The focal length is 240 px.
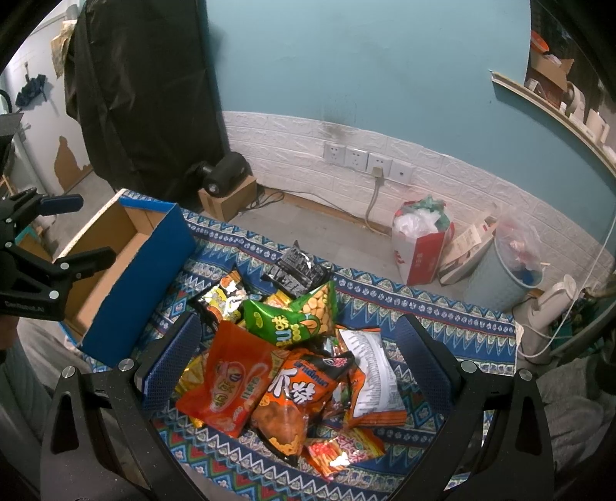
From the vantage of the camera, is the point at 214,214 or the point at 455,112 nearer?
the point at 455,112

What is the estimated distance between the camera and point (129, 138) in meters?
0.615

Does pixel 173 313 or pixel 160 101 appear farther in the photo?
pixel 160 101

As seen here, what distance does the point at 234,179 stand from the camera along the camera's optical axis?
1.015m

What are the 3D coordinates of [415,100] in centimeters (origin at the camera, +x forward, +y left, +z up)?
(54.1, -35.1, 44.1)

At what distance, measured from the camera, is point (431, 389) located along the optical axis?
0.068 meters

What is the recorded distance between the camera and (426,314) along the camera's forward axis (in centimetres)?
33.7

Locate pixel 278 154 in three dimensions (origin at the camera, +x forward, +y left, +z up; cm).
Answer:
(97.0, 8.4, 40.9)

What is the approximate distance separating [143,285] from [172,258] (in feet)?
0.278

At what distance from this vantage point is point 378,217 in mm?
938

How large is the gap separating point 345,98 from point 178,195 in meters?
0.791

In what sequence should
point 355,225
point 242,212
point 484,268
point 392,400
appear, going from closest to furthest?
point 392,400 → point 484,268 → point 355,225 → point 242,212

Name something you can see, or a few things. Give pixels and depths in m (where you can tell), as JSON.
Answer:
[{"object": "patterned cloth", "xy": [443, 320], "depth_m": 0.327}, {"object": "red-and-white paper bag", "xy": [421, 246], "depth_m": 0.640}, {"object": "white kettle", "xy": [550, 304]}, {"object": "green bag", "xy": [292, 314], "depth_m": 0.301}, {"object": "black bag", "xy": [297, 267], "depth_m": 0.377}, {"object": "pale blue bin", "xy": [504, 270]}]

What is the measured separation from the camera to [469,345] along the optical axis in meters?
0.301

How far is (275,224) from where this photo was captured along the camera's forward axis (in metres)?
1.033

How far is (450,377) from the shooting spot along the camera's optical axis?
6.0 centimetres

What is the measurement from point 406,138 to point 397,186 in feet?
0.636

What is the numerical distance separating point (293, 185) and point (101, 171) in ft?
2.982
